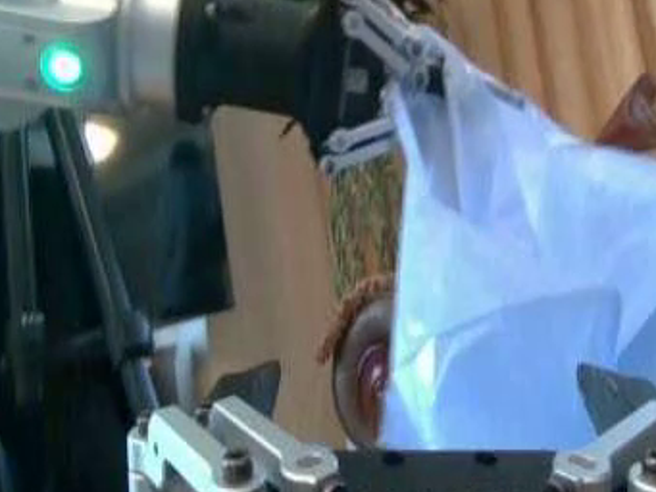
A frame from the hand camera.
(1) Point (268, 343) or point (52, 435): which one is farther away from the camera?
Solution: Point (268, 343).
(2) Which would the camera see as farther away: point (87, 379) or point (189, 295)?
Solution: Point (189, 295).
(3) Looking at this photo, is point (312, 304) or point (541, 64) farther from where the picture was taken?
Solution: Point (312, 304).
(4) Estimate the camera's range to point (276, 237).
Solution: 9.3 feet.
